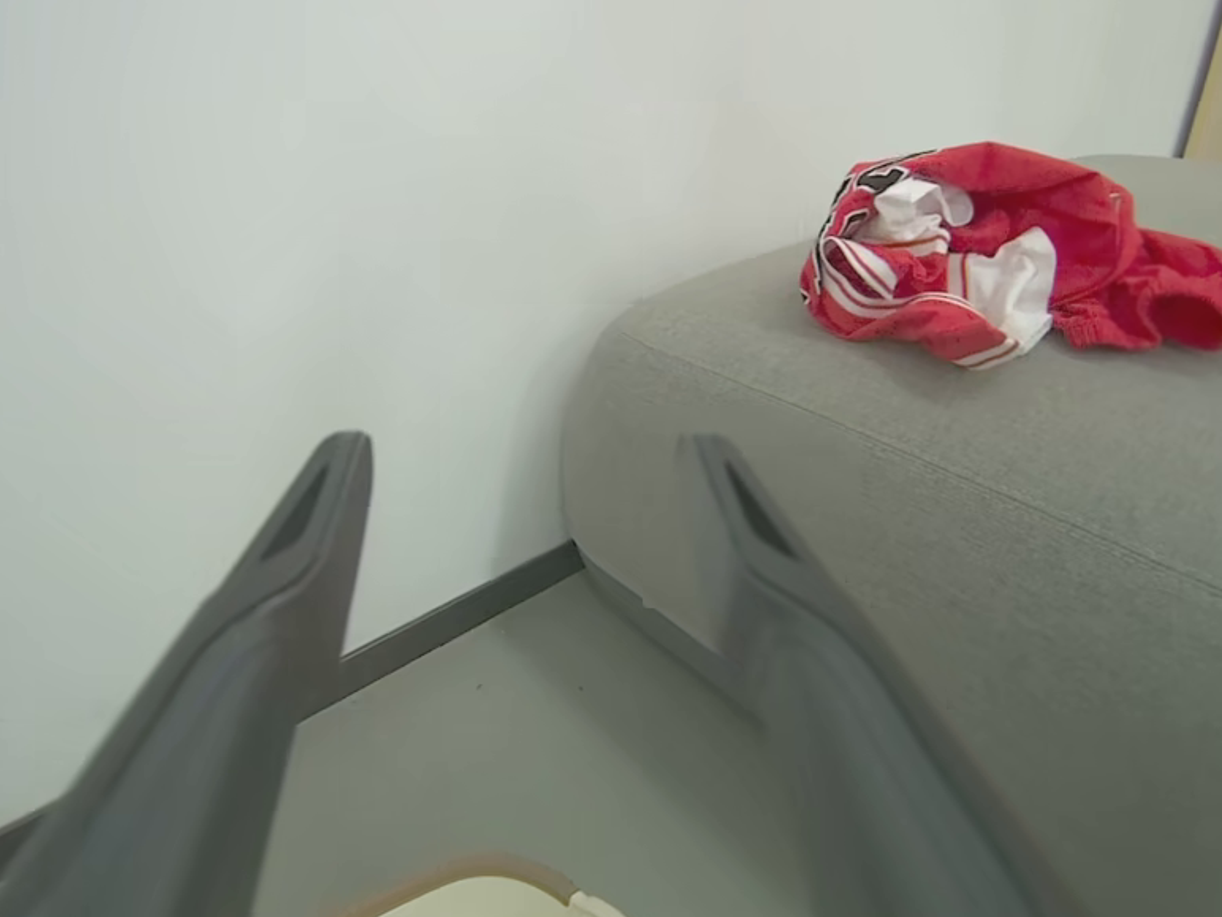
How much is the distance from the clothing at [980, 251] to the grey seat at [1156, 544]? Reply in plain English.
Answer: The Euclidean distance from the clothing at [980, 251] to the grey seat at [1156, 544] measures 23.4 cm.
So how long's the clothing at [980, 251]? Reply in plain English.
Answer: Physically, the clothing at [980, 251] is about 22.9 cm in length.
